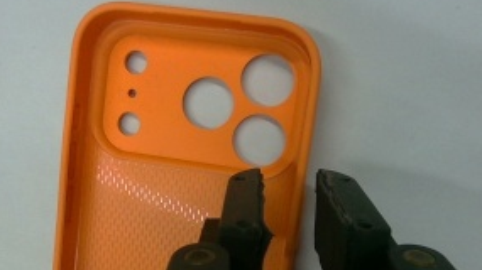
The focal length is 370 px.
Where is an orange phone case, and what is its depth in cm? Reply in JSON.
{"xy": [142, 181], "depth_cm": 12.0}
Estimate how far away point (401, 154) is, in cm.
11.5
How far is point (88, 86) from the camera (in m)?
0.117
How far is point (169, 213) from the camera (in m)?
0.121
